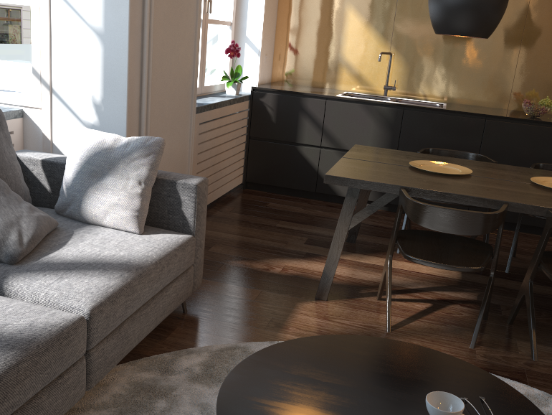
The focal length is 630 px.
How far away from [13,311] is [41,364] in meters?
0.24

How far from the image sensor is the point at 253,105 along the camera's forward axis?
5.38 metres

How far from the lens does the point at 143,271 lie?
2497 millimetres

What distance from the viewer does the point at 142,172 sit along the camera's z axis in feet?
9.37

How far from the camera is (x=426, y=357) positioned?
186 centimetres

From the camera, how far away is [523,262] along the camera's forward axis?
4341 millimetres

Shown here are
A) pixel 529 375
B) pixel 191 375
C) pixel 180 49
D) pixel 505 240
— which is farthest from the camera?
pixel 505 240

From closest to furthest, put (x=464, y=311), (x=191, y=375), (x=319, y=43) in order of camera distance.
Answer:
(x=191, y=375) < (x=464, y=311) < (x=319, y=43)

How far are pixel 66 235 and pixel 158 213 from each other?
469 millimetres

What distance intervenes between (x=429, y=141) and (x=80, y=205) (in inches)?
122

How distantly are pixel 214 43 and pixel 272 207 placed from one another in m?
13.6

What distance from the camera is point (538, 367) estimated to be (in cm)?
287

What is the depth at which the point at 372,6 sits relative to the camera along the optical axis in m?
5.62

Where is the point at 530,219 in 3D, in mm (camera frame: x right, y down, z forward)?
(2006, 95, 5015)

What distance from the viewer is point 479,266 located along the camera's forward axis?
2951 millimetres

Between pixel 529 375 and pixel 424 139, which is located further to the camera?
pixel 424 139

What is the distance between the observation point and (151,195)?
117 inches

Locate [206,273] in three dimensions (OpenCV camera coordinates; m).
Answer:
(-0.39, 0.38, 3.59)

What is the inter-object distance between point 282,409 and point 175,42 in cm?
278

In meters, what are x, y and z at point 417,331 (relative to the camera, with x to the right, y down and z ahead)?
(0.70, 0.61, 3.13)

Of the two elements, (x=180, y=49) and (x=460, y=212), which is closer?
(x=460, y=212)

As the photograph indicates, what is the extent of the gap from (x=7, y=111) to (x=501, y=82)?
4007 mm

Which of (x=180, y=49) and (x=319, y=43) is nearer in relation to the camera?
(x=180, y=49)
